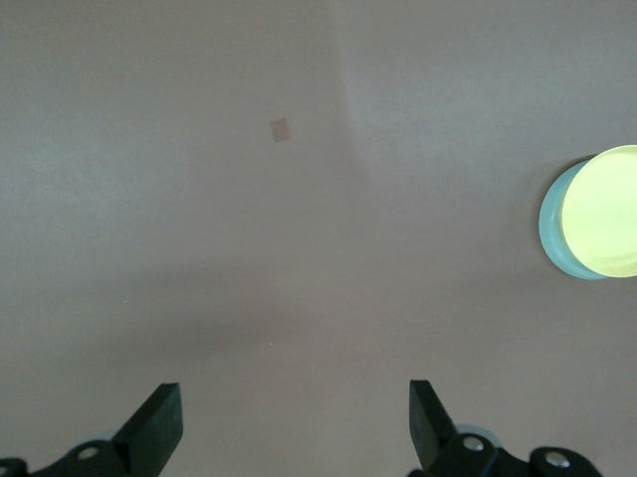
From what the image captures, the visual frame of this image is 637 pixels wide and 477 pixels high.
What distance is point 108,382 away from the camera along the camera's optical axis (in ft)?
1.964

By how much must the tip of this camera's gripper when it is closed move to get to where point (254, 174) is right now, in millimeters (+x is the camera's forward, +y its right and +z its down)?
(391, -87, -161)

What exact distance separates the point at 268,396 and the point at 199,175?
354mm

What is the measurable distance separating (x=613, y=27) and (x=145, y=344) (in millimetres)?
817

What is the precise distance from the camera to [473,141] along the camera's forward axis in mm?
553

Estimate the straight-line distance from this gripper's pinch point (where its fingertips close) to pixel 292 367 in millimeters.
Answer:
455

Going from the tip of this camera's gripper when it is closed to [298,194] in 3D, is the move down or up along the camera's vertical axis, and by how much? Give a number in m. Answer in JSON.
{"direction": "up", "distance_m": 0.133}

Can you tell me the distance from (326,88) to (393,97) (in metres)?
0.095

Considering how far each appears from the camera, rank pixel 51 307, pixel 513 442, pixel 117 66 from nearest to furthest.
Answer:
1. pixel 117 66
2. pixel 51 307
3. pixel 513 442

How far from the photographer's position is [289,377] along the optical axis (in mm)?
601

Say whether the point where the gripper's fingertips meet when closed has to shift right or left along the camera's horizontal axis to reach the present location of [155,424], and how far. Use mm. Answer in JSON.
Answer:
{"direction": "left", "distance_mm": 45}

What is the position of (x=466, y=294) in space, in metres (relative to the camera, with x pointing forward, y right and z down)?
(0.585, 0.220, 0.079)

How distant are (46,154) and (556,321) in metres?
0.801

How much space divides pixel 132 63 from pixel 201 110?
0.113 metres

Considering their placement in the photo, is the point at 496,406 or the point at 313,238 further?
the point at 496,406

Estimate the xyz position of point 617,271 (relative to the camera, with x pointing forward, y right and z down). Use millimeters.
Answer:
(552, 428, 42)

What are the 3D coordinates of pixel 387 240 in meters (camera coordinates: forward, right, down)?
(0.572, 0.098, -0.003)

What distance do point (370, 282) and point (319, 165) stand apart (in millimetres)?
189

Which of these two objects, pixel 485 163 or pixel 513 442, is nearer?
pixel 485 163

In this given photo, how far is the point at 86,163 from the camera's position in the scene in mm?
551

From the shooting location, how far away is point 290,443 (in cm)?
61.7

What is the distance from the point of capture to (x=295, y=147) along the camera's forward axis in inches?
21.70

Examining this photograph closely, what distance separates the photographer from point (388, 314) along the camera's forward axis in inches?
23.16

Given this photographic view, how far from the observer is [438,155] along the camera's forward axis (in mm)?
555

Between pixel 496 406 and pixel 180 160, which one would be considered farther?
pixel 496 406

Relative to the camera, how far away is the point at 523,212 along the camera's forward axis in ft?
1.866

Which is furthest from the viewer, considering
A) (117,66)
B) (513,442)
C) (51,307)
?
(513,442)
